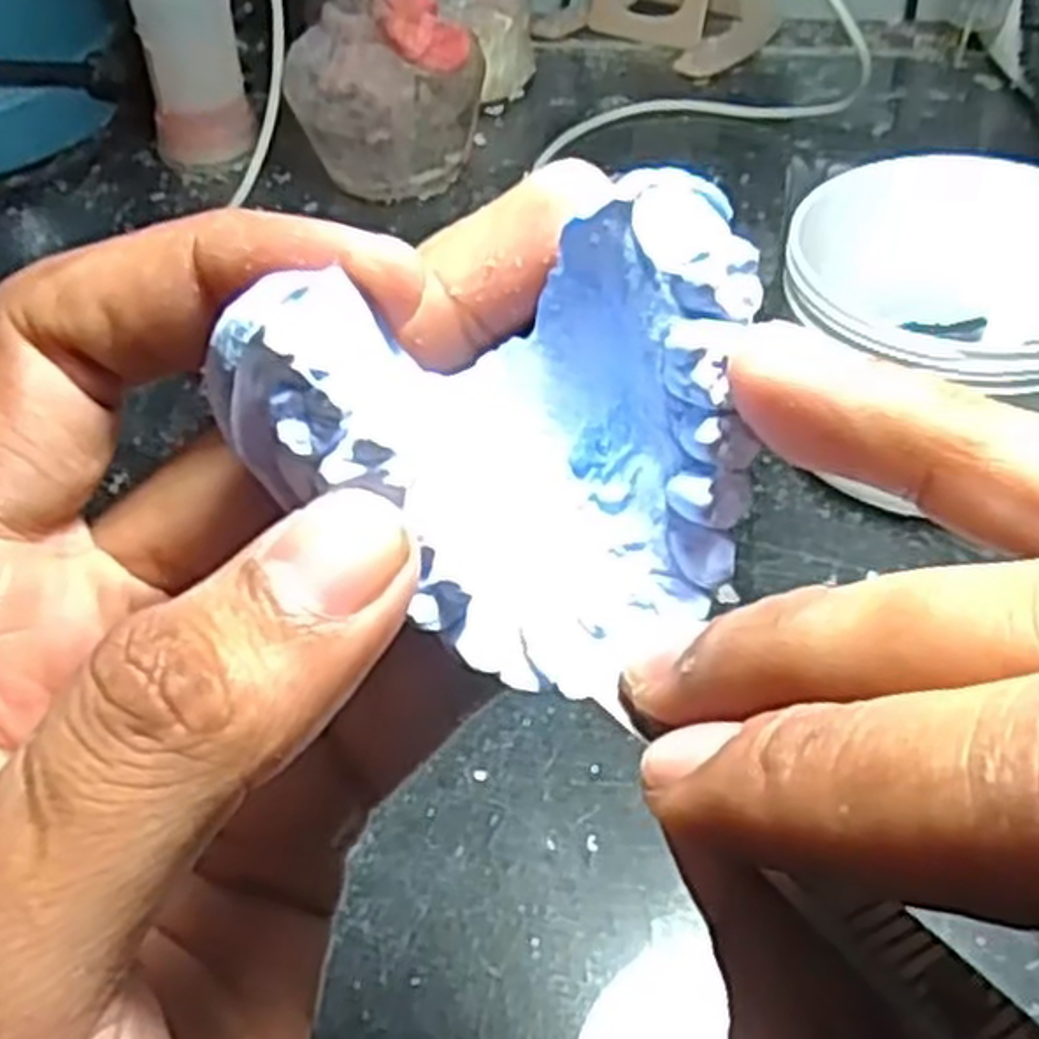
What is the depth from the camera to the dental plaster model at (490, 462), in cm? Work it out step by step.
Opposite edges: (222, 434), (751, 438)
Real size across the view: about 6.5 cm
Size in pixels = sqrt((751 - 222)^2 + (438 - 434)^2) = 529 px
Focal length: about 1180 px
Depth = focal length * real size / size in pixels = 1180 * 6.5 / 529 = 14.5 cm
